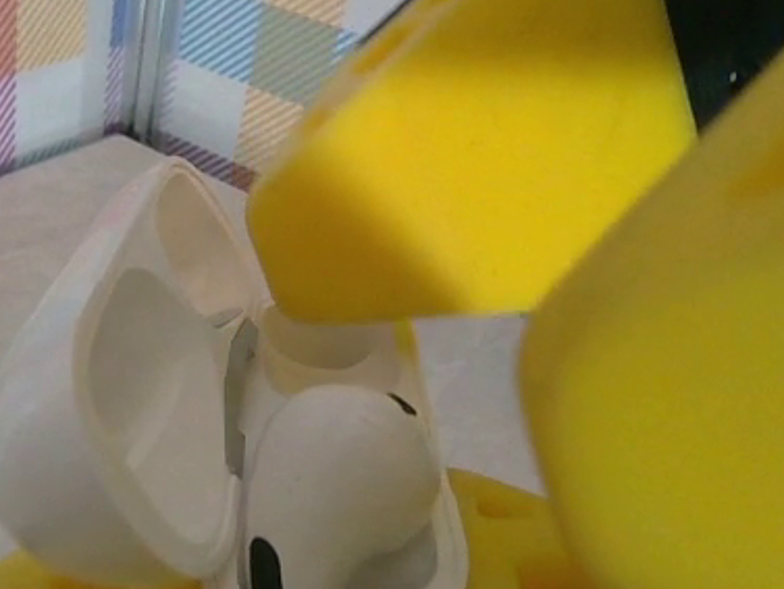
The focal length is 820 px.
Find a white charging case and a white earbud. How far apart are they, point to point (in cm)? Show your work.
White charging case: pixel (113, 481), depth ~ 5.0 cm
White earbud: pixel (344, 479), depth ~ 5.9 cm
Gap in the image plane ~ 1.5 cm
Depth gap = 5.9 - 5.0 = 0.9 cm
Distance = sqrt(gap in the image plane**2 + depth gap**2) = sqrt(1.5**2 + 0.9**2) = 1.7 cm
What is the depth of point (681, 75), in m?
0.094
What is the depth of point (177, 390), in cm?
7.0
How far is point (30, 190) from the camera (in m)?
0.714
